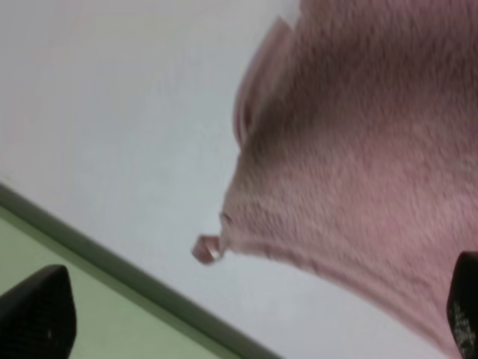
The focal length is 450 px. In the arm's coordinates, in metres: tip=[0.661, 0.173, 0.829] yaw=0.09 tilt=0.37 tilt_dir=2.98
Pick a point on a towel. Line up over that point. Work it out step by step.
Towel: at (358, 149)
Spot straight below the gripper: (313, 199)
Error right in the image ≈ 0.017 m
Error up in the image ≈ 0.023 m
Image right, in the arm's axes = (cos(yaw), sin(yaw)) = (cos(0.09), sin(0.09)) = (0.996, 0.090)
Image up, in the arm's axes = (-sin(yaw), cos(yaw)) = (-0.090, 0.996)
Move = error right · image right + error up · image up = 0.017 · (0.996, 0.090) + 0.023 · (-0.090, 0.996) = (0.015, 0.024) m
Goal = tip + move = (0.661, 0.173) + (0.015, 0.024) = (0.676, 0.197) m
Length of the move = √(0.015² + 0.024²) = 0.028 m
Lined up before moving (within 0.02 m)? 0.028 ≥ 0.02, so no
